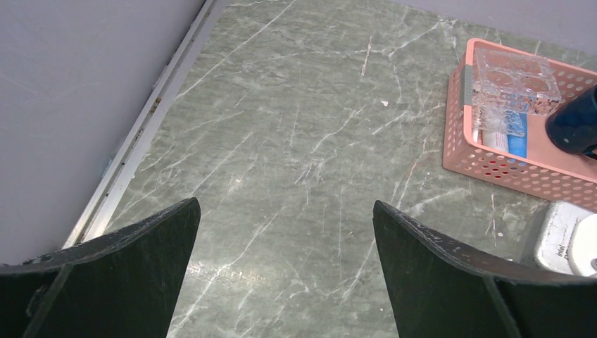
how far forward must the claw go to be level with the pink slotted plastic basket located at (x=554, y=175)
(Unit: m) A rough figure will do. About 0.17 metres
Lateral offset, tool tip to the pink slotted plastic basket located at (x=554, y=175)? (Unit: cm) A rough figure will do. 34 centimetres to the right
